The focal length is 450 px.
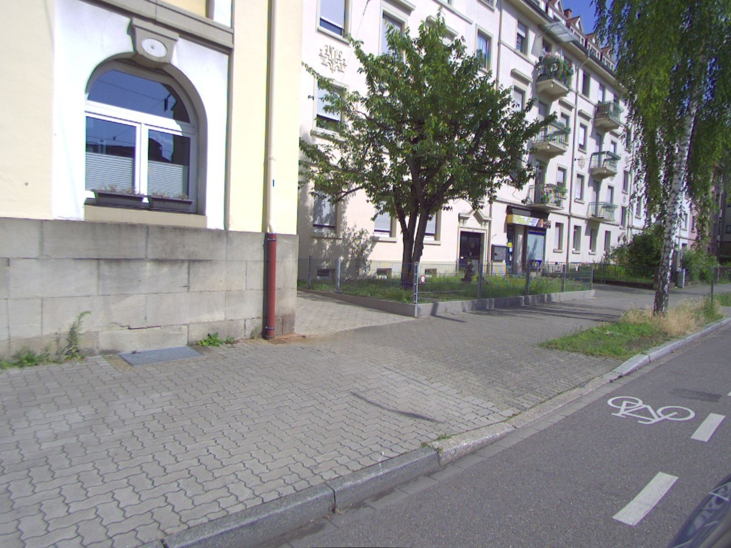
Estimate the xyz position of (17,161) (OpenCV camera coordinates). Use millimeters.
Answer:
(-3676, -1147, 4730)

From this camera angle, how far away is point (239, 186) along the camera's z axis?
6498 mm

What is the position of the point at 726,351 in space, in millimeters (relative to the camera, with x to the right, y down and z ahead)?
(6354, 1311, 8081)

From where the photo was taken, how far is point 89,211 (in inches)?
207

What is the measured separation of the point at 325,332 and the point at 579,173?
26828mm

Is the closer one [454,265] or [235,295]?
[235,295]

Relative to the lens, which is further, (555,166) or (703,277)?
(703,277)

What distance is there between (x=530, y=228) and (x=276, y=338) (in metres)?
20.8

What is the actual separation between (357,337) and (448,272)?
11454 mm

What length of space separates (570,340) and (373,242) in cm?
1001

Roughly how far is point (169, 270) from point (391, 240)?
12.3 m

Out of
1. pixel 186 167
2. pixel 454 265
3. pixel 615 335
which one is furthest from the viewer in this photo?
pixel 454 265

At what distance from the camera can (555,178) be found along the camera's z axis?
26.8 m

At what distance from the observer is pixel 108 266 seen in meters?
5.34

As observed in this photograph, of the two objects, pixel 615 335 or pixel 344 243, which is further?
pixel 344 243

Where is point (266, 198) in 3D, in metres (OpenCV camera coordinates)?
(-1.50, -1.09, 6.81)

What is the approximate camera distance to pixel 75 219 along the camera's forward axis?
5.14m

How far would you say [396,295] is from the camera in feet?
34.4

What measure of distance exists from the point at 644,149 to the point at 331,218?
30.5 ft

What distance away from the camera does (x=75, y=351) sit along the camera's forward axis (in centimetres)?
511

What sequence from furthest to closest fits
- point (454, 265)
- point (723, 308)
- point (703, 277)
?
point (703, 277) > point (454, 265) > point (723, 308)

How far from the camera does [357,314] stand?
924cm

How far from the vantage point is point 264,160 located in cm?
675
